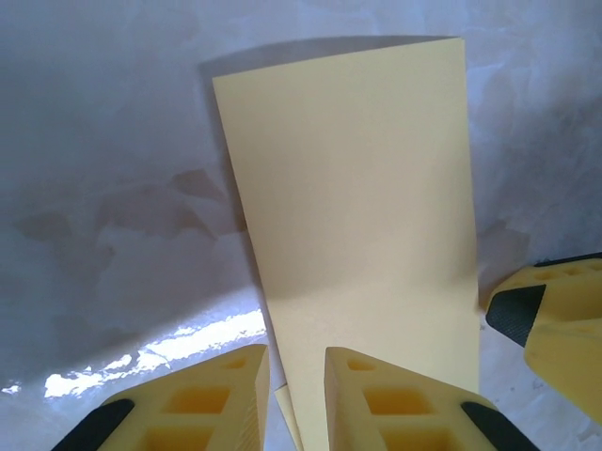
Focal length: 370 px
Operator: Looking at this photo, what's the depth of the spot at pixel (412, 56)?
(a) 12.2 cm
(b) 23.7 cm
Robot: a
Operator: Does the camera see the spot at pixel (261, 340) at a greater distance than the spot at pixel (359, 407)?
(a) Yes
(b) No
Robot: a
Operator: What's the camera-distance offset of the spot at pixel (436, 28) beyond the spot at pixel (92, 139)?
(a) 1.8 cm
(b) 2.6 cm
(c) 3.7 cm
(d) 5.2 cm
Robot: c
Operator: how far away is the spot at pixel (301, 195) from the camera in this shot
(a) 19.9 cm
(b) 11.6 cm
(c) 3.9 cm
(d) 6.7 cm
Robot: b
